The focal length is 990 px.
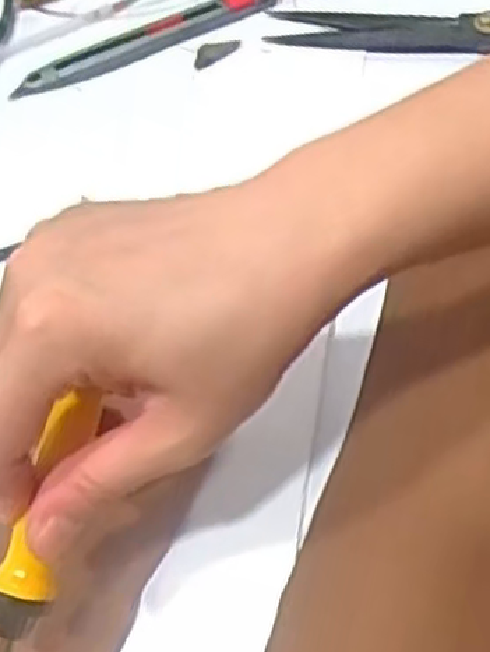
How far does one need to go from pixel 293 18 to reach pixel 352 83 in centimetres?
4.9

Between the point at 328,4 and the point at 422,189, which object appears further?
the point at 328,4

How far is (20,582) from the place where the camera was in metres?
0.317

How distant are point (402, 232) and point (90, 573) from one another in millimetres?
177

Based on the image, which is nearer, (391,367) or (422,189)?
(422,189)

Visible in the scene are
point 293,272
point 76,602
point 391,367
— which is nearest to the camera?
point 293,272

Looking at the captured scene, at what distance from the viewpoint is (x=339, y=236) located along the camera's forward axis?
0.946 feet

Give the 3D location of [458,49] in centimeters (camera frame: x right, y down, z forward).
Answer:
(11.5, -14.9, 52.9)

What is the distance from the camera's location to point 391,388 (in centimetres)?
41.1

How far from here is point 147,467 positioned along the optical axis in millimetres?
302

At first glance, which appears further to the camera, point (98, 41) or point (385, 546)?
point (98, 41)

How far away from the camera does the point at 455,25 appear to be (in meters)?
0.534

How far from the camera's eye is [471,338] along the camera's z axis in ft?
1.387

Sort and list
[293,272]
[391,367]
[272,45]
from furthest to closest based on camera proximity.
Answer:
[272,45]
[391,367]
[293,272]

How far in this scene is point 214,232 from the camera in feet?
0.968

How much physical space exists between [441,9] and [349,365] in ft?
0.854

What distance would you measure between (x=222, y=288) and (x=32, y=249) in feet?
0.189

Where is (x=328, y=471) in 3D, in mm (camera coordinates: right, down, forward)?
(33, 58, 388)

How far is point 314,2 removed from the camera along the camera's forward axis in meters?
0.565

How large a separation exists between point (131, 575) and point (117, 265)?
0.459 feet

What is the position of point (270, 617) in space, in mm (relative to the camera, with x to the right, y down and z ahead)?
(9, 106, 357)

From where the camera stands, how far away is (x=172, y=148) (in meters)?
0.553

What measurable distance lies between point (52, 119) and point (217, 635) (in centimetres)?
29.9
